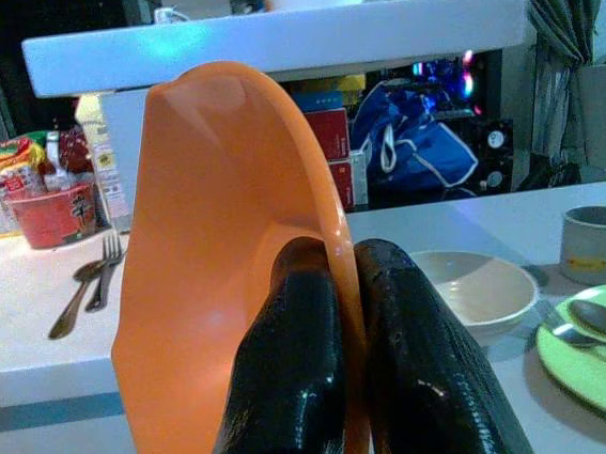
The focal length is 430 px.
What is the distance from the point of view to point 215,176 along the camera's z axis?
0.578 feet

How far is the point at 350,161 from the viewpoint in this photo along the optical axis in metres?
0.85

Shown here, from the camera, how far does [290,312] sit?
66mm

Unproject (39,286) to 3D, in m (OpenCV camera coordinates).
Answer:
(-0.328, 0.074, 0.540)

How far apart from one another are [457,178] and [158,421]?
34.78 inches

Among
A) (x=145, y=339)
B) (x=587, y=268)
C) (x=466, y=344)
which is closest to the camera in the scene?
(x=466, y=344)

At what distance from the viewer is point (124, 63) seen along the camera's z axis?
0.28 m

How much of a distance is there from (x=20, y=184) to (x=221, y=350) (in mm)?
706

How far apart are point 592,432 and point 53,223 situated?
699 mm

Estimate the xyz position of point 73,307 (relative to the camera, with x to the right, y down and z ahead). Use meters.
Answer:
(-0.246, 0.086, 0.465)

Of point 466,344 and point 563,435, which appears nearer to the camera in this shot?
point 466,344

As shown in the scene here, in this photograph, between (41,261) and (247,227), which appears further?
(41,261)

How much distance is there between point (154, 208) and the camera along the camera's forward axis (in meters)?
0.20

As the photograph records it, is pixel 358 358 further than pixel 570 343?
No

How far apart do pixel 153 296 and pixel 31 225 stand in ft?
1.82

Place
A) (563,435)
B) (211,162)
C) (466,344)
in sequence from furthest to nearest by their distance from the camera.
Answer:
(563,435)
(211,162)
(466,344)

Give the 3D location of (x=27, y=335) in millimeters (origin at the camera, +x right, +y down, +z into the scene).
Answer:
(-264, 104, 417)

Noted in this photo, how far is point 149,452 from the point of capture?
0.20m

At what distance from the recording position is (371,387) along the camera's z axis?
67 millimetres

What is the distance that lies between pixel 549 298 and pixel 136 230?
476 millimetres

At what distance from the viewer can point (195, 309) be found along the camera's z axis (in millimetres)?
212

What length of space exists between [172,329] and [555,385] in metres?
0.35

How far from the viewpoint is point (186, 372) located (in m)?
0.21
